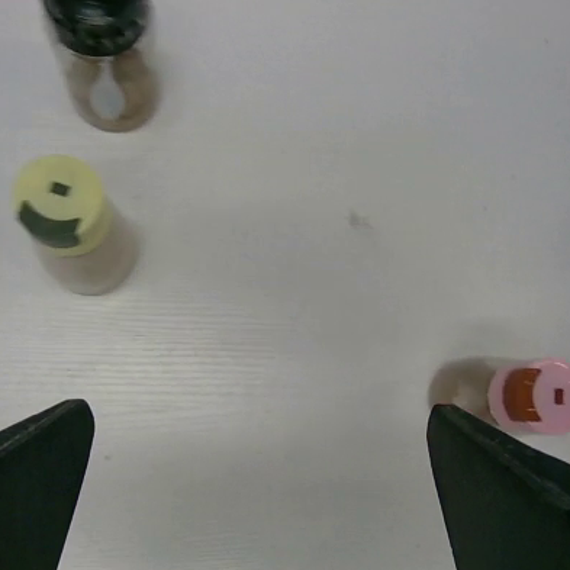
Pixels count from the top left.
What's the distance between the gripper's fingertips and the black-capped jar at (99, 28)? Looks like 10.6 inches.
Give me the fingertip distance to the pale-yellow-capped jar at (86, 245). Close to 8.1 inches.
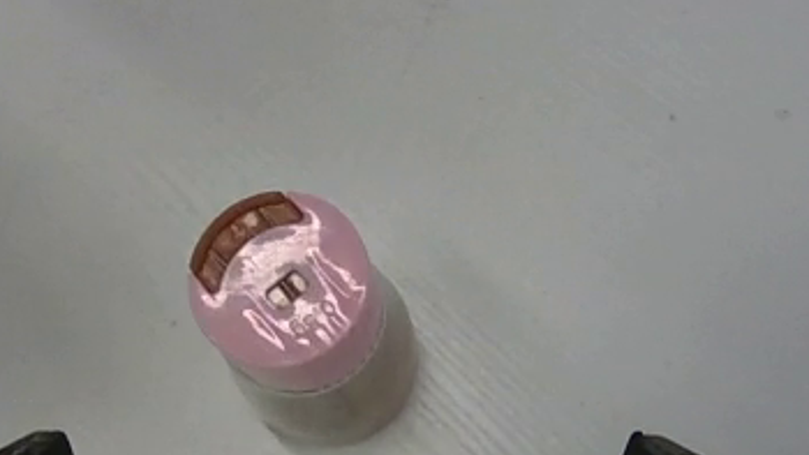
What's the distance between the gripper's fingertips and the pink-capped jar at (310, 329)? Looks like 3.0 inches.
